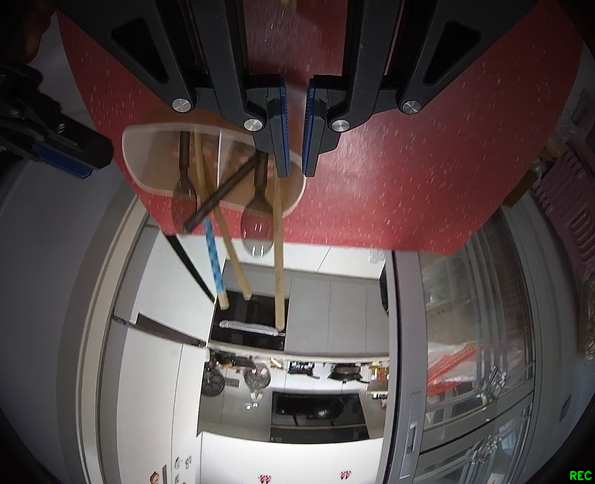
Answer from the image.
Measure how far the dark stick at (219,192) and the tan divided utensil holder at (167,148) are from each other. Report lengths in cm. Around 8.4 cm
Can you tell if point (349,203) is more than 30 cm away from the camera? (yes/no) Yes
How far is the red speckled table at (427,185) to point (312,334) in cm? Around 162.7 cm
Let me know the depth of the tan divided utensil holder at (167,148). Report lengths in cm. Around 19.9 cm
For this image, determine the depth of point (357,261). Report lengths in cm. Around 175.6 cm
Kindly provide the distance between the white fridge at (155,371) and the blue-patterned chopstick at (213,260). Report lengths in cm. Around 63.2 cm
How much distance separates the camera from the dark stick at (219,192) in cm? Around 18.8 cm
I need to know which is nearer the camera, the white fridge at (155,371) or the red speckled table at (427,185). The red speckled table
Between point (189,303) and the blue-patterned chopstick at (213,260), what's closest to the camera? The blue-patterned chopstick at (213,260)
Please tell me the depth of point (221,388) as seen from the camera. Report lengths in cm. Around 169.9 cm
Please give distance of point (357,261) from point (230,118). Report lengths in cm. Around 178.7 cm
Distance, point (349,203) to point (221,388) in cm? Around 216.7 cm
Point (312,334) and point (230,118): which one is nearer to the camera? Point (230,118)
